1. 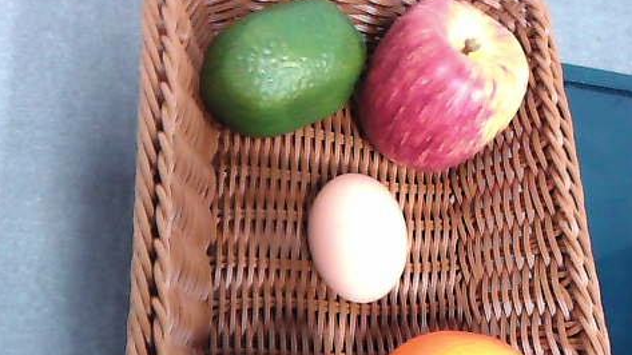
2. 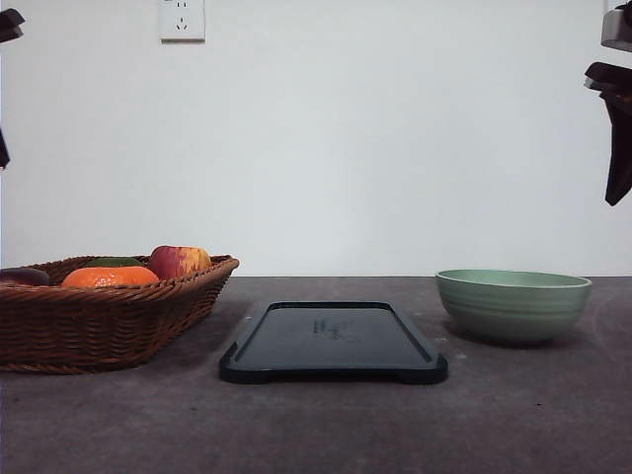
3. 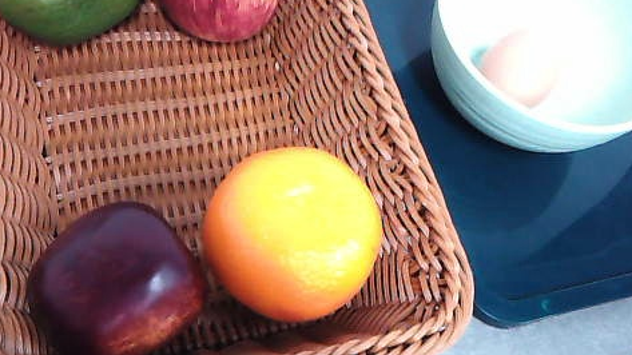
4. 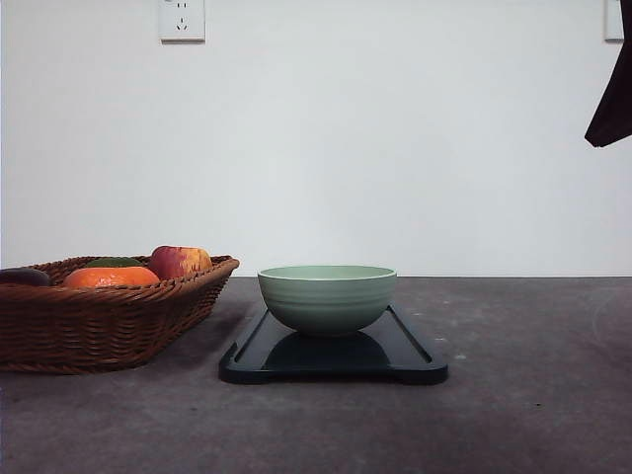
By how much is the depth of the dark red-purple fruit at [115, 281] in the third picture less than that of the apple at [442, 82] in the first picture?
1.4 inches

